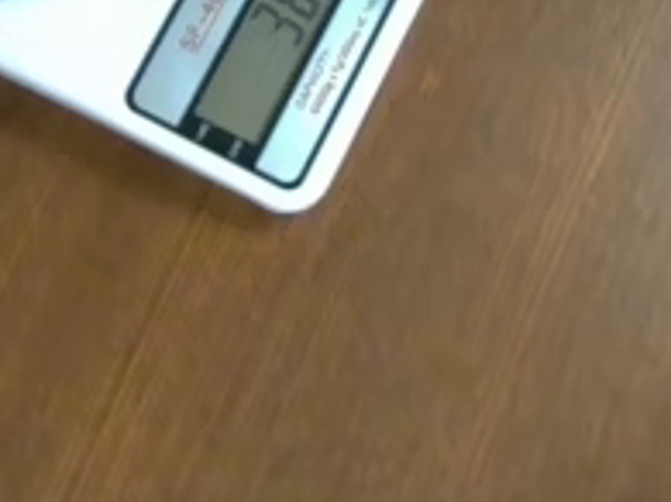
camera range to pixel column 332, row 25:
32.4 centimeters
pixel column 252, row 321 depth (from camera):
33.1 centimeters
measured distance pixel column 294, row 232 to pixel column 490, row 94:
7.3 centimeters
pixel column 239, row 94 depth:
31.9 centimeters
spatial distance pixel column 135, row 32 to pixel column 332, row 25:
5.6 centimeters
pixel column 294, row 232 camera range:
33.4 centimeters
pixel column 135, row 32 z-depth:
31.6 centimeters
